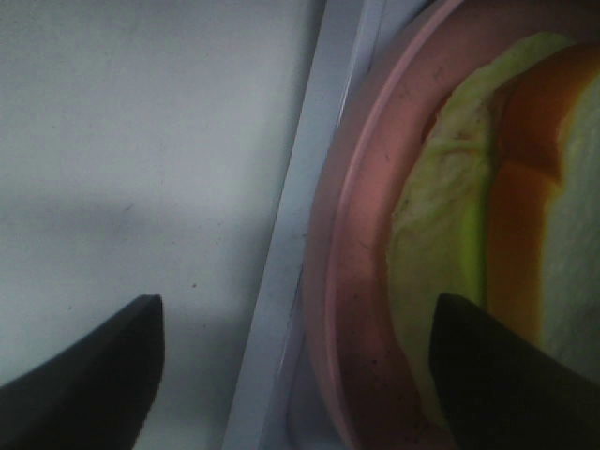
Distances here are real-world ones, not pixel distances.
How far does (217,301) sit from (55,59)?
0.369ft

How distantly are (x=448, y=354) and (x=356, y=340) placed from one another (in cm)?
5.2

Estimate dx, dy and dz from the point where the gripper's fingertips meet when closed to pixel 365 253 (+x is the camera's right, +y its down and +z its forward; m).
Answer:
(0.022, -0.015, 0.039)

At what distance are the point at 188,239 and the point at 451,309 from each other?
11.9 centimetres

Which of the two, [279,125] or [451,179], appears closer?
[451,179]

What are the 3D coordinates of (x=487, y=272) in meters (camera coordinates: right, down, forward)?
(0.068, 0.024, 0.170)

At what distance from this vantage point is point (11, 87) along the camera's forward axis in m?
0.157

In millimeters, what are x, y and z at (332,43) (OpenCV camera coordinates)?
(12, -59, 171)

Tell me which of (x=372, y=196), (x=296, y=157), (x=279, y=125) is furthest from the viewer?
(x=279, y=125)

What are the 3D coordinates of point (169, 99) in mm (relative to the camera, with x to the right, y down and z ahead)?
(-50, -41, 181)

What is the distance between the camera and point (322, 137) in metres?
0.167

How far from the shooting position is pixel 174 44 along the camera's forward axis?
0.178 meters

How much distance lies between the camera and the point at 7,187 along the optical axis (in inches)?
6.36

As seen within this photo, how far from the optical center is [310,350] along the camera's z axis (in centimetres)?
15.1

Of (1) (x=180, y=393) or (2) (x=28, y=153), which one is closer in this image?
(2) (x=28, y=153)

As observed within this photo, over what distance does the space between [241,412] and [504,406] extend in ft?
0.396

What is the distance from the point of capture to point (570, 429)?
2.62 inches

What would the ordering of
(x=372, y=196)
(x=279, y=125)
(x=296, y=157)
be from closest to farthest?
(x=372, y=196) < (x=296, y=157) < (x=279, y=125)

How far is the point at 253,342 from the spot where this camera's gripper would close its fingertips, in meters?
0.069

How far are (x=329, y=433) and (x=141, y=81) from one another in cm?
15.5

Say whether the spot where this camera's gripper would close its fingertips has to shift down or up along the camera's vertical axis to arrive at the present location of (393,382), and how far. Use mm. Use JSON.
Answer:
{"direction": "down", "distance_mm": 31}

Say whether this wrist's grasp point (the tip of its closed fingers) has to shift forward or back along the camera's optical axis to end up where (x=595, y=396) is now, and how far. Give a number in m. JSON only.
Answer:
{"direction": "back", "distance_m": 0.046}

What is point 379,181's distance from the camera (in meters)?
0.159

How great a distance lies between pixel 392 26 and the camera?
16.4cm

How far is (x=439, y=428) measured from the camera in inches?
6.94

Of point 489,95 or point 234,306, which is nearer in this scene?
point 489,95

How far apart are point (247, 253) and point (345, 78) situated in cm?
8.9
